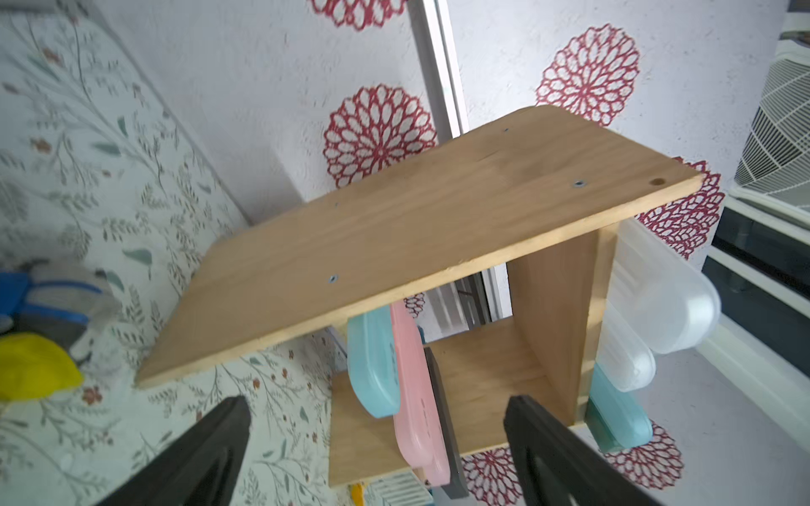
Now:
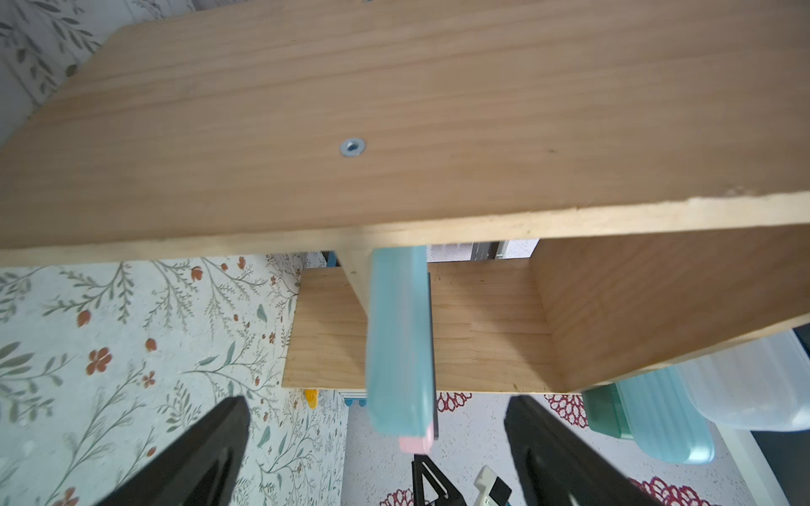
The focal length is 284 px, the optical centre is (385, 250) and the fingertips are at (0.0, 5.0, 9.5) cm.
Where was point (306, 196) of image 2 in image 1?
[314, 306]
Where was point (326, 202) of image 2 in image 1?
[322, 306]
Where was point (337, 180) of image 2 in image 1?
[326, 295]
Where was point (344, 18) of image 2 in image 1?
[325, 215]
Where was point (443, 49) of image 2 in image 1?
[370, 223]
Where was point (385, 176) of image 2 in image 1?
[346, 288]
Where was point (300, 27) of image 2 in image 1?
[305, 224]
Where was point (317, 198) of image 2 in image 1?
[318, 305]
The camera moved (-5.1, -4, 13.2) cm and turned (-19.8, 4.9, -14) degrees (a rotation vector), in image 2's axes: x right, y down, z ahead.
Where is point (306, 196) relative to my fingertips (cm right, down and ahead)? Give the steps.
Match in image 1: (314, 306)
Lens distortion: small
Without the rotation = (314, 306) rotated by (19.8, -4.9, 14) degrees = (288, 185)
Disparity in x = 288 - 306 = -18 px
Pixels from centre = 288 - 385 = -97 px
Depth = (focal length · move right - pixels from centre · move ahead) / disparity = (284 · (-5.1) - (-97) · 13.2) / (-18) = (-1448.4 - (-1280.4)) / (-18) = -168 / (-18) = 9.3 cm
Right of the camera = (x - centre x) · depth / focal length = (306 - 385) · 9.3 / 284 = -2.6 cm
Down from the camera = (y - centre y) · depth / focal length = (196 - 250) · 9.3 / 284 = -1.8 cm
Offset = (right, down, depth) - fingertips = (-2.6, -1.8, 9.3) - (0.0, 5.0, 9.5) = (-2.6, -6.8, -0.2) cm
Between the fingers? no
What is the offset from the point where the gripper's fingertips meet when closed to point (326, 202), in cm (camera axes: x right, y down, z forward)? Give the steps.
Match in image 1: (322, 306)
Lens distortion: small
Without the rotation = (322, 306) rotated by (19.8, -4.9, 14) degrees = (296, 187)
Disparity in x = 296 - 326 = -30 px
Pixels from centre = 296 - 385 = -89 px
Depth = (focal length · move right - pixels from centre · move ahead) / disparity = (284 · (-5.1) - (-89) · 13.2) / (-30) = (-1448.4 - (-1174.8)) / (-30) = -273.6 / (-30) = 9.1 cm
Right of the camera = (x - centre x) · depth / focal length = (326 - 385) · 9.1 / 284 = -1.9 cm
Down from the camera = (y - centre y) · depth / focal length = (202 - 250) · 9.1 / 284 = -1.5 cm
Offset = (right, down, depth) - fingertips = (-1.9, -1.5, 9.1) - (0.0, 5.0, 9.5) = (-1.9, -6.5, -0.4) cm
Between the fingers? no
